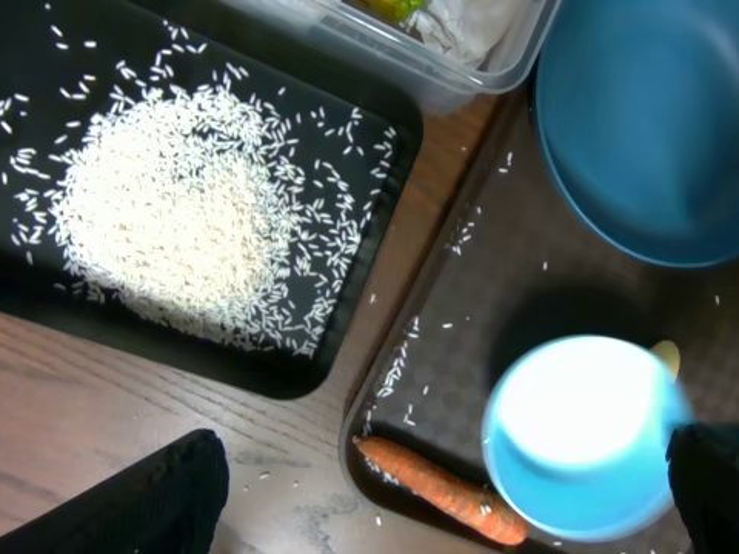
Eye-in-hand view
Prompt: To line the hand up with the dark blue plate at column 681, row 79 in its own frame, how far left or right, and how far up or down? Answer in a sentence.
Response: It's 0.170 m to the right and 0.044 m up in the gripper's frame.

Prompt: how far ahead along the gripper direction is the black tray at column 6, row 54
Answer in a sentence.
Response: Along where the gripper points, the separation between its tips and the black tray at column 6, row 54 is 0.226 m.

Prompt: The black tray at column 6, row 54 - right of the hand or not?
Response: no

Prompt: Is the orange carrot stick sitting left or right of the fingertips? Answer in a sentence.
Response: For alignment with the orange carrot stick, the direction of travel is right.

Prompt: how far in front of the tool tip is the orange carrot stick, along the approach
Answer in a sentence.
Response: In the gripper's forward direction, the gap from the tips to the orange carrot stick measures 0.155 m.

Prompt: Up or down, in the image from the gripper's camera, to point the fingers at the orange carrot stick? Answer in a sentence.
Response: Per the wrist feed, pointing the jaws at the orange carrot stick needs a move down.

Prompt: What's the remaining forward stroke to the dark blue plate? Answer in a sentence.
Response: The gripper's remaining advance to be level with the dark blue plate is 0.311 m.

